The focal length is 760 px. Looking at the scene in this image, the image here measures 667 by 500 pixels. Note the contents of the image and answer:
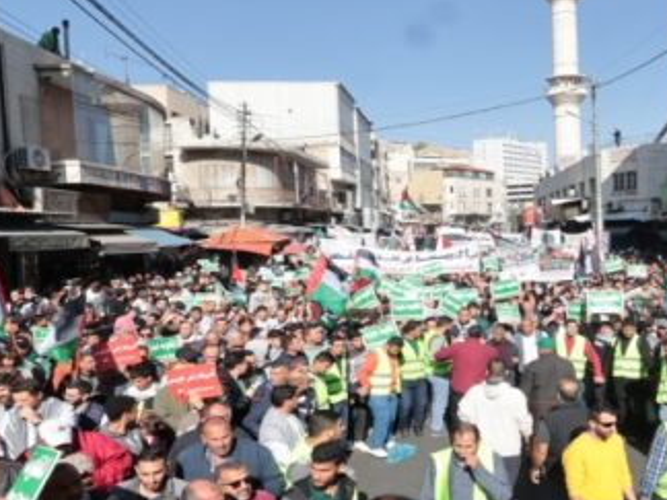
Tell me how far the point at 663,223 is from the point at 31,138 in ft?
92.8

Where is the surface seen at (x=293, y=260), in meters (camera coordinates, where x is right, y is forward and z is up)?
(-1.45, 31.39, -0.44)

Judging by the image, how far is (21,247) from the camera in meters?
18.8

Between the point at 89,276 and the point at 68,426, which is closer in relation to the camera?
the point at 68,426

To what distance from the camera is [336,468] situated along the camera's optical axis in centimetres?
441

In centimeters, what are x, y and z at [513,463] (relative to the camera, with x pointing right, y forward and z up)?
(161, 653, -191)

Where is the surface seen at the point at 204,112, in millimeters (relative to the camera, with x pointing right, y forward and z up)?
(-8073, 52420, 9039)

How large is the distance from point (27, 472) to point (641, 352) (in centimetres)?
692

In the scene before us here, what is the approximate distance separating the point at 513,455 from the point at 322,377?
2.80 m

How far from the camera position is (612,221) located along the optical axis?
40.1 metres

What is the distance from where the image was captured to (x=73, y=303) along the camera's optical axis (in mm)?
9285

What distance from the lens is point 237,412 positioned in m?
7.95

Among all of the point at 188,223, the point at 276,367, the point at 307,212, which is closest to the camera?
the point at 276,367

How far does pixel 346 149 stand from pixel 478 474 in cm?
6515

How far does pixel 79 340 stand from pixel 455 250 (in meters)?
8.46

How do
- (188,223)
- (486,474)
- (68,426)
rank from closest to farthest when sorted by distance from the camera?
(486,474) → (68,426) → (188,223)

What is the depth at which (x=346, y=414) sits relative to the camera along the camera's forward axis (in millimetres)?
9732

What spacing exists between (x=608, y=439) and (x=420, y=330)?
4.93 metres

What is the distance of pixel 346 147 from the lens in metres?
68.9

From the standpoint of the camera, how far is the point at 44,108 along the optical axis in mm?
25442

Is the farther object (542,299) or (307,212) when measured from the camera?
(307,212)

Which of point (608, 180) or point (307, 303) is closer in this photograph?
point (307, 303)

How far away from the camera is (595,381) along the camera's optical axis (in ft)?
29.3
